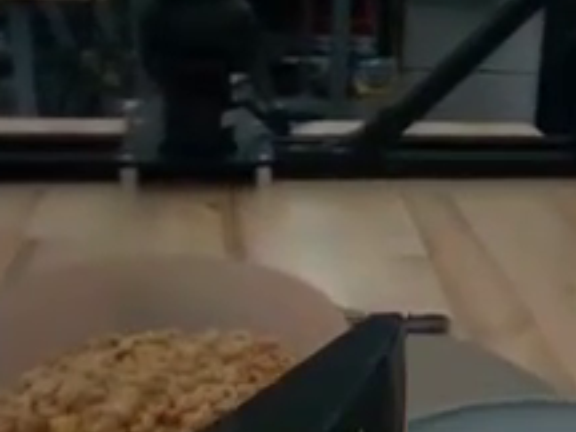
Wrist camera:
Operator: which one is more distant the point at (38,241) or the point at (566,374)
Answer in a sentence.
Robot: The farther one is the point at (38,241).
Operator: Could you estimate how much farther the point at (550,41) is from the camera than the point at (372,374)? Tell me briefly.
Robot: 73.4 cm more distance.
Operator: Estimate depth: the point at (566,89). Answer in a sentence.
Robot: That's 82.0 cm.
Operator: Which one is more in the foreground, the point at (118,324) or the point at (537,113)? Answer in a sentence.
Robot: The nearer one is the point at (118,324).
